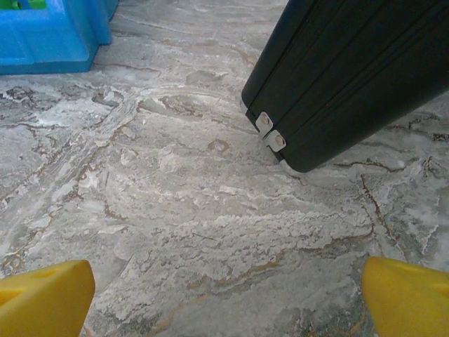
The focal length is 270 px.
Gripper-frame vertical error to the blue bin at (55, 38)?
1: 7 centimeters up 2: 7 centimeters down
1
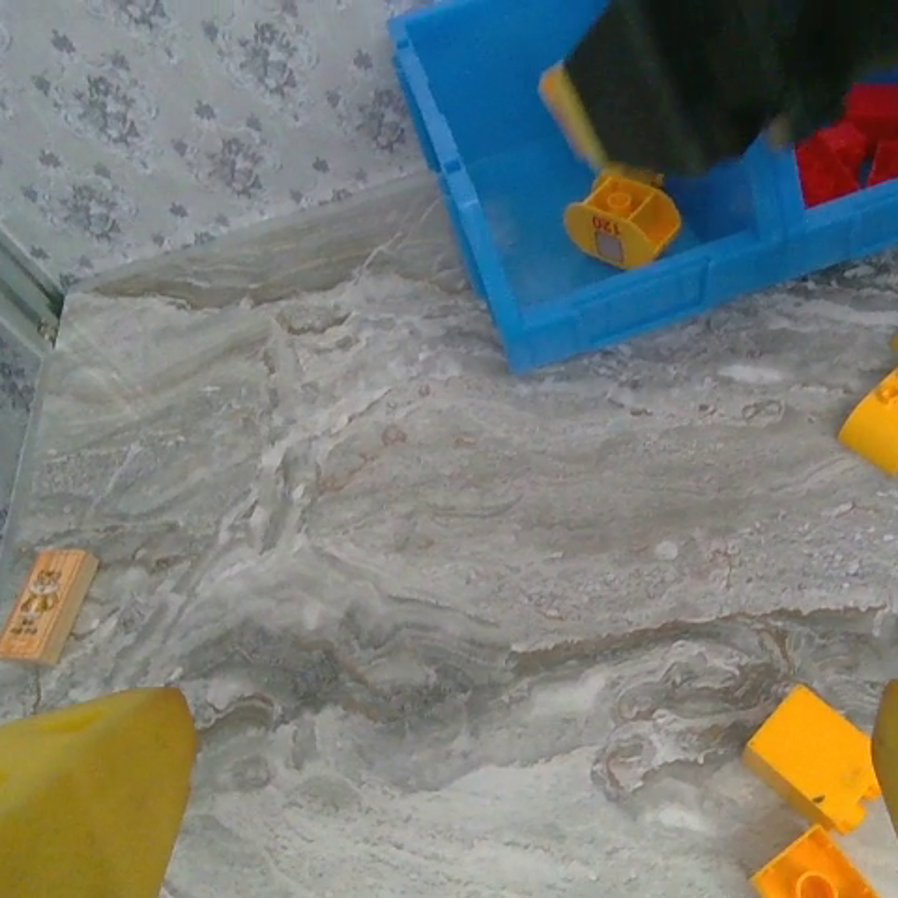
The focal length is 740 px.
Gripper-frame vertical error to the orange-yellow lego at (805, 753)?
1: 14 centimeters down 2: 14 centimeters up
1
